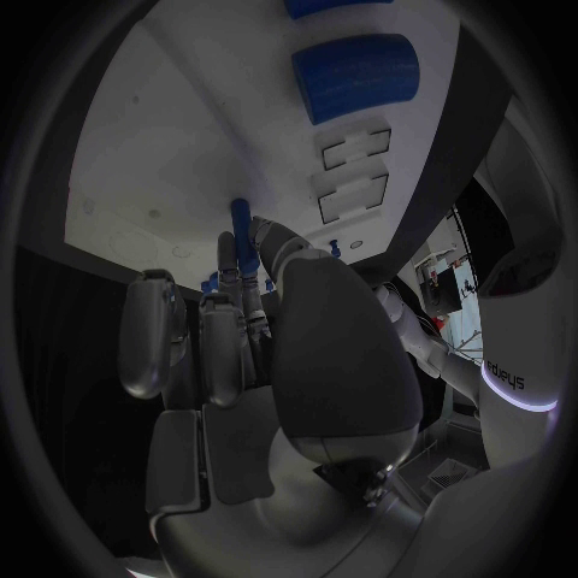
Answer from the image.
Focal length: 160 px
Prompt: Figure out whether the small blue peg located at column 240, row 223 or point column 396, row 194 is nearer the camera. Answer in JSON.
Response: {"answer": "small blue peg located at column 240, row 223"}

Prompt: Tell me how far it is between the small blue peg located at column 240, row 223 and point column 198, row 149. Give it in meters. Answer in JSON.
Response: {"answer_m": 0.057}

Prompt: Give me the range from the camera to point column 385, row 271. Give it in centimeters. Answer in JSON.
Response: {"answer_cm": 45.7}

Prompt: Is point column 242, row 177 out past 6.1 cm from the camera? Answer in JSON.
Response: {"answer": true}

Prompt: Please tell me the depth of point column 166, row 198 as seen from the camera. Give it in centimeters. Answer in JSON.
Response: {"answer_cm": 9.8}

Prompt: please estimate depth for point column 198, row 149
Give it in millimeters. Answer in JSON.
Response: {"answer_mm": 78}

